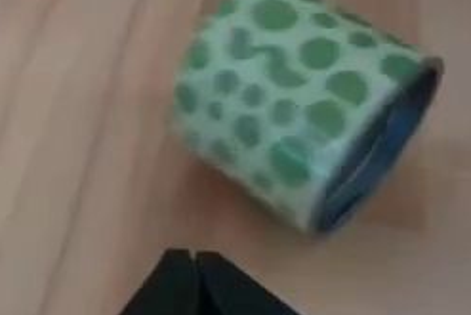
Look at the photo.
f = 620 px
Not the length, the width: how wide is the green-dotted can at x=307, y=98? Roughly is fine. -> 6 cm
